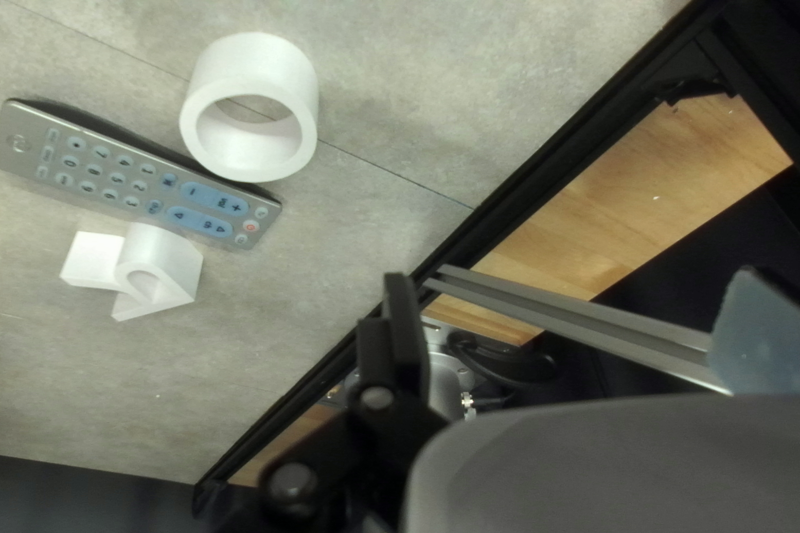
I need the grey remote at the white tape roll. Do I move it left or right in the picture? Right
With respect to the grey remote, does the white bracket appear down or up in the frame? Down
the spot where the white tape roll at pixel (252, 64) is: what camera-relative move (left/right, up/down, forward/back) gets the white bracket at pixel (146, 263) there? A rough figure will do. 3 in to the right, 3 in up, 4 in back
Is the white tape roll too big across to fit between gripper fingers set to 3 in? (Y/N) N
